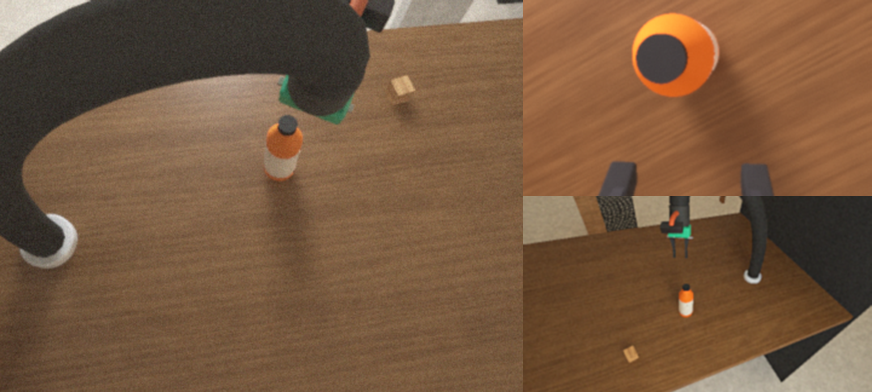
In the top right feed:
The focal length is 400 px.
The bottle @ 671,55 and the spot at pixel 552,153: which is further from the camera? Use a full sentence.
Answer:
Between the bottle @ 671,55 and the spot at pixel 552,153, the one lying at greater depth is the spot at pixel 552,153.
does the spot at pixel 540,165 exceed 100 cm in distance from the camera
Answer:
nope
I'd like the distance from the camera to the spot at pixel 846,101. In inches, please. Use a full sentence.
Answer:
Measured from the camera, the spot at pixel 846,101 is 15.5 in away.
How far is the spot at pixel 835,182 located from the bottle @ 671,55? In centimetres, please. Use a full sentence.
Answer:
The vector from the spot at pixel 835,182 to the bottle @ 671,55 has a length of 25.5 cm.
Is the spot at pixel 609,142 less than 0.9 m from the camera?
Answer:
yep
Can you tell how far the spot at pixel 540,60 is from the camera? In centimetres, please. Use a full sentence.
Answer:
Looking through the camera, the spot at pixel 540,60 is about 41.3 cm away.
